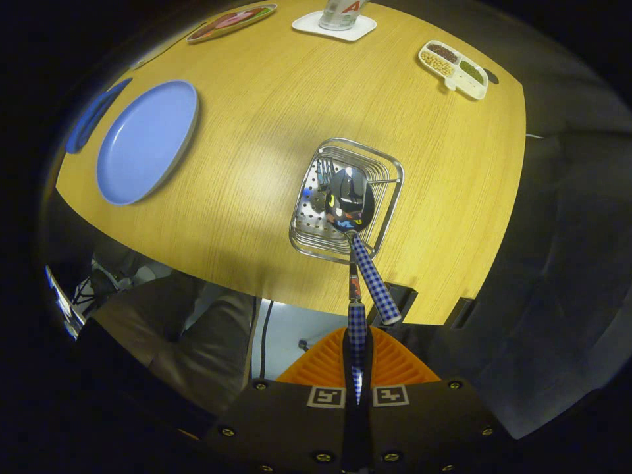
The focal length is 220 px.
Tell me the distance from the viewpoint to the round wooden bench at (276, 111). Roughly 0.234 m from the viewpoint.
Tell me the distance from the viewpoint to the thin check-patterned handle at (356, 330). Roughly 0.120 m from the viewpoint.
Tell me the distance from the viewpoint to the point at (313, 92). Roughly 0.230 m from the viewpoint.
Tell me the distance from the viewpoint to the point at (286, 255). Roughly 0.272 m from the viewpoint.
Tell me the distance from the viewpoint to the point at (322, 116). Roughly 0.241 m from the viewpoint.
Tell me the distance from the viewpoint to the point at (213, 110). Roughly 0.224 m from the viewpoint.
